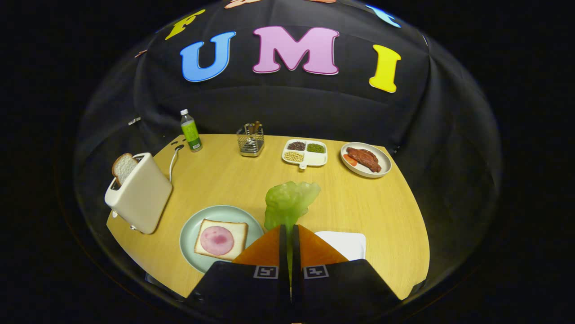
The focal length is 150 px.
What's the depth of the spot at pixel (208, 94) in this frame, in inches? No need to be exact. About 22 in.
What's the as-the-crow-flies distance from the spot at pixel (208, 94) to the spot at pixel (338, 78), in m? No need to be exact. About 0.62 m.
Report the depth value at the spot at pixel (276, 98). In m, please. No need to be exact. About 0.58 m.
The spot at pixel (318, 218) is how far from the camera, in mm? About 324 mm.
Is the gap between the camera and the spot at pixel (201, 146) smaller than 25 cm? No.
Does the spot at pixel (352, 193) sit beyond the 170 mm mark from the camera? Yes.
